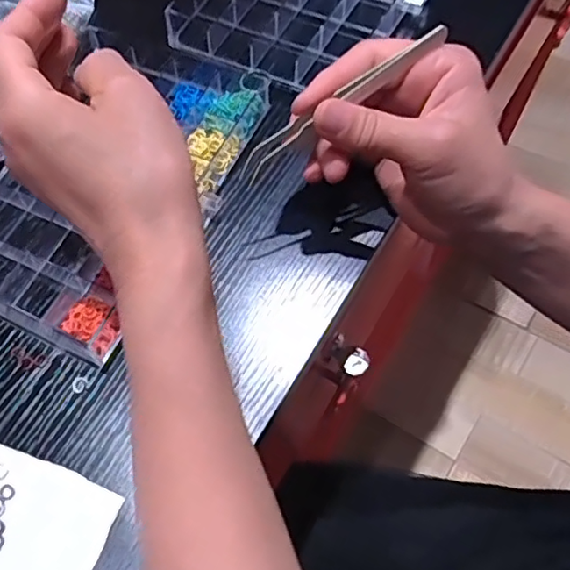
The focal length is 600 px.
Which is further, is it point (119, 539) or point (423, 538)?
point (423, 538)

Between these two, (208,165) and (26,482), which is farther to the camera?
(208,165)

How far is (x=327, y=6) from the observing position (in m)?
0.443

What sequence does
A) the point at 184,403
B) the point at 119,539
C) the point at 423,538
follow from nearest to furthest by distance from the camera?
the point at 184,403
the point at 119,539
the point at 423,538

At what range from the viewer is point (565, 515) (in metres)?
0.482

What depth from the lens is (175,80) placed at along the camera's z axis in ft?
1.365

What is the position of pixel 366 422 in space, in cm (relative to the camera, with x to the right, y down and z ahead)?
(13.4, 24.3, 106.5)

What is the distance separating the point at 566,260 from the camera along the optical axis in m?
0.350

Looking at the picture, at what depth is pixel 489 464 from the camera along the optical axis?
104.2 cm

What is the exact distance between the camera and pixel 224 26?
0.447m

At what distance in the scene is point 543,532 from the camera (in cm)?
46.4

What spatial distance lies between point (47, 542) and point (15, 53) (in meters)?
0.224

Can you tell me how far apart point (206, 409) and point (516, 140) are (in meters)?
1.229

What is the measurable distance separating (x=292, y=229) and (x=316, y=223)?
14 millimetres

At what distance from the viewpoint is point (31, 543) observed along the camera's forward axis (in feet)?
0.877

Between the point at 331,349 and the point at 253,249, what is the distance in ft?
0.296

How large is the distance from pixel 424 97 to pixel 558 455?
2.936 ft

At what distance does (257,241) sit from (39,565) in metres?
0.210

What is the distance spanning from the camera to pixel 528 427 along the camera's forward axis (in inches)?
42.13

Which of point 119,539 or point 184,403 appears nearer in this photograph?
point 184,403

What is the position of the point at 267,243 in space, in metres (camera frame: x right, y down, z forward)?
(-0.012, -0.024, 0.357)

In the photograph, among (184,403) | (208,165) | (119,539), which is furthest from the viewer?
(208,165)

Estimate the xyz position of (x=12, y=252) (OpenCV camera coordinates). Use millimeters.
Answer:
(-169, -20, 349)
